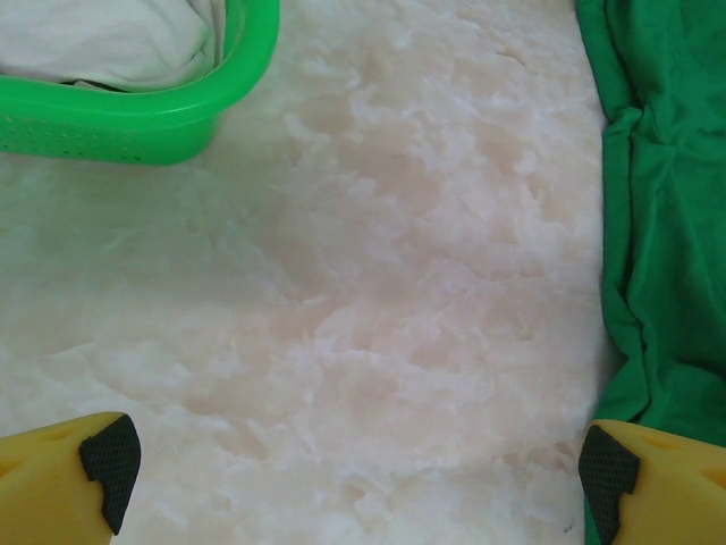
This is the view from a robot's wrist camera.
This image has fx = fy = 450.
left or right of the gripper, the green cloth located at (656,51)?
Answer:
right
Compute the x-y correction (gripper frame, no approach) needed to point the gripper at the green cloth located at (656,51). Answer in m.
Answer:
0.244 right, then 0.079 up
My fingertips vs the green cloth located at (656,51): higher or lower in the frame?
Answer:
lower
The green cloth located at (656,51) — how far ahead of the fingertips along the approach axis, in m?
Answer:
0.339
